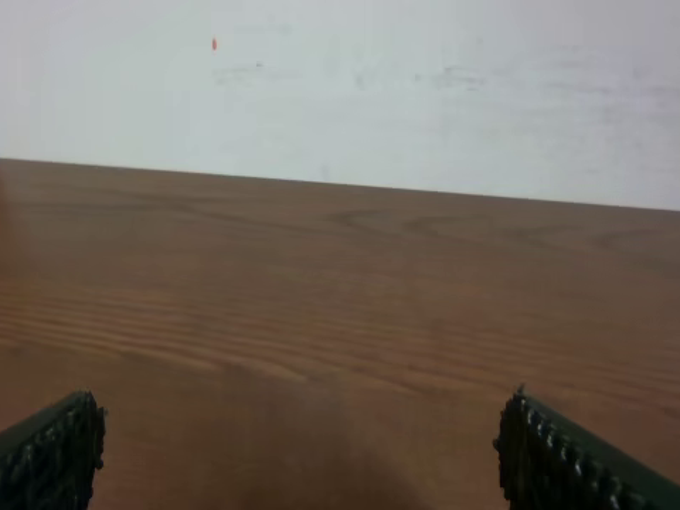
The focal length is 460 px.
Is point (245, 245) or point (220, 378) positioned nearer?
point (220, 378)

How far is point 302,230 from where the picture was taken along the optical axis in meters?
0.50

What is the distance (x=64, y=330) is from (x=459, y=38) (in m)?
0.49

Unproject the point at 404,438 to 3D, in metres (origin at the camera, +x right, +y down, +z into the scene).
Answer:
(0.039, 0.113, 0.286)

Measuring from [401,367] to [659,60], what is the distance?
1.516 ft

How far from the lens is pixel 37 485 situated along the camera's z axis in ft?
0.23

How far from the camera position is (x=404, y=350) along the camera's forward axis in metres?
0.35

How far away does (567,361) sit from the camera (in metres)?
0.36

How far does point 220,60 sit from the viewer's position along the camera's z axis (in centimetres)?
54.0

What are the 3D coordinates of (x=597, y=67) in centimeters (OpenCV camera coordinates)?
(28.4, -20.9, 53.1)

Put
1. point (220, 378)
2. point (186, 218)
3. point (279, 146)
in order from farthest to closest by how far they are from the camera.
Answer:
point (279, 146)
point (186, 218)
point (220, 378)

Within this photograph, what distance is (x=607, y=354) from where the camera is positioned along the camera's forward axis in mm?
365

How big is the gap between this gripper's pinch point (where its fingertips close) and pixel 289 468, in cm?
19.1

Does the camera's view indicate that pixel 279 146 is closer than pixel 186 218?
No

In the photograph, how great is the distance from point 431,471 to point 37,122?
0.64m

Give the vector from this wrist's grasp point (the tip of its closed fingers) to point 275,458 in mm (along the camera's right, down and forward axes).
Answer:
(-30, 85, 172)

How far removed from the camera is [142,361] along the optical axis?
322 millimetres

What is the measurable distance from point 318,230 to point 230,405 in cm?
24.9

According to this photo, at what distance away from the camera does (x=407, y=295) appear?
41.3 cm

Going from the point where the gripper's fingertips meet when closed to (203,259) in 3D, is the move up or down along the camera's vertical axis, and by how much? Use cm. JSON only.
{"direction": "up", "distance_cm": 2.9}

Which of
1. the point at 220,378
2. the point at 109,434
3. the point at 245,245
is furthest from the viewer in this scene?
the point at 245,245

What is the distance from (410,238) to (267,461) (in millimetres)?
299

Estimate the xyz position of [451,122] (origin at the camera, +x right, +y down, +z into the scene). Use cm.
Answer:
(13.3, -16.0, 56.7)

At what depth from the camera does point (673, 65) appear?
528mm

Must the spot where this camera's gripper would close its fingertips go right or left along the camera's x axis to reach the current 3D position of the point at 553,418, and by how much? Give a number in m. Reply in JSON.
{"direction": "right", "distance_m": 0.045}

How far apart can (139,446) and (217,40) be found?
1.488ft

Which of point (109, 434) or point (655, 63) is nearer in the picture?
point (109, 434)
